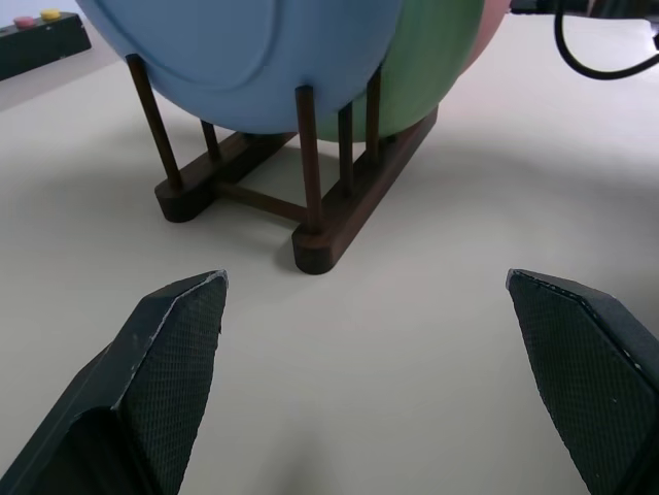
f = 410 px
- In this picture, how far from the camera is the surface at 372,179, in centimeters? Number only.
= 25.0
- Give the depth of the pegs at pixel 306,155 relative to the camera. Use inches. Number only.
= 7.5
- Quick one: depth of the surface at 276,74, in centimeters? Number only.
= 17.6
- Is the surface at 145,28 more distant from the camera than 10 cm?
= Yes
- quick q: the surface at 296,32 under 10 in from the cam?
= Yes
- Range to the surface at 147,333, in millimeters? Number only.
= 66
